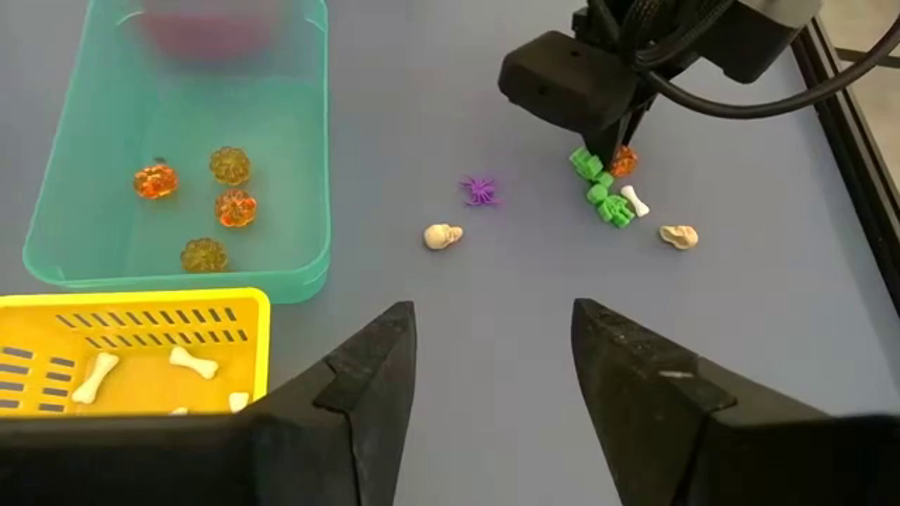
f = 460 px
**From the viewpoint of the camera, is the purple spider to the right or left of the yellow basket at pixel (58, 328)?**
Right.

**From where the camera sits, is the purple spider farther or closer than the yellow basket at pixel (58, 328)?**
Farther.

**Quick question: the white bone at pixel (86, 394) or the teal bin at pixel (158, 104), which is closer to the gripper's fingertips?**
The white bone.

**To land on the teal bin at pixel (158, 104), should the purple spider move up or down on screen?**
Up.

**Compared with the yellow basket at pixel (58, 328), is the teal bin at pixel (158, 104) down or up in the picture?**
Up.

